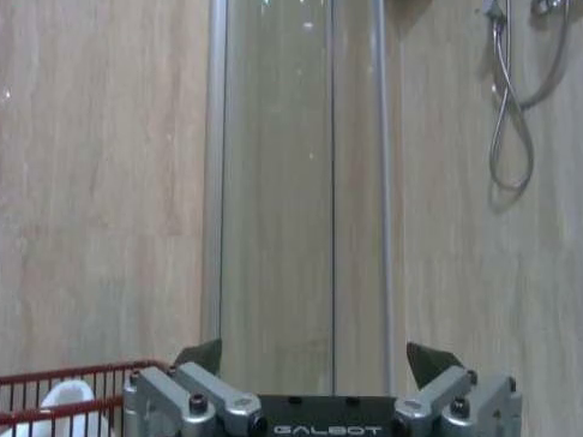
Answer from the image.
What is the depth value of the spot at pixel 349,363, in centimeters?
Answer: 62.0 centimeters
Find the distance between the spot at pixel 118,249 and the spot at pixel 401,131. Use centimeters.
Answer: 109.1 centimeters
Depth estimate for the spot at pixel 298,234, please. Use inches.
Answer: 28.8 inches
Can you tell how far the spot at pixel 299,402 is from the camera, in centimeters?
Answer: 15.3 centimeters
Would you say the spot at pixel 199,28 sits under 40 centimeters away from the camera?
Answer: no
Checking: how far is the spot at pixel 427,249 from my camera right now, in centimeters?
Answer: 138.3 centimeters
